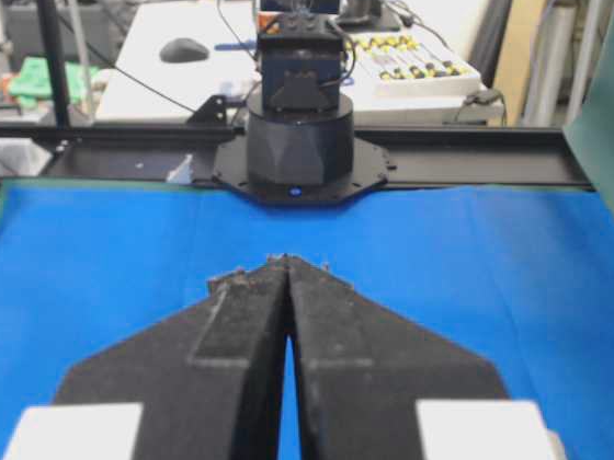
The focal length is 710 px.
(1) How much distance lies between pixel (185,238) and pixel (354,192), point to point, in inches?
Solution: My estimate is 7.6 in.
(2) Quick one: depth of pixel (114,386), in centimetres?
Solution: 7.4 cm, roughly.
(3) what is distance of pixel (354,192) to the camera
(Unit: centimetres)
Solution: Roughly 79.1 cm.
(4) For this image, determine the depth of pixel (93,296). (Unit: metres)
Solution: 0.646 m.
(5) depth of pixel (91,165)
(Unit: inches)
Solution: 34.8 in, roughly.
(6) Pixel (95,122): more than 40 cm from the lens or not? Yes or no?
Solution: Yes
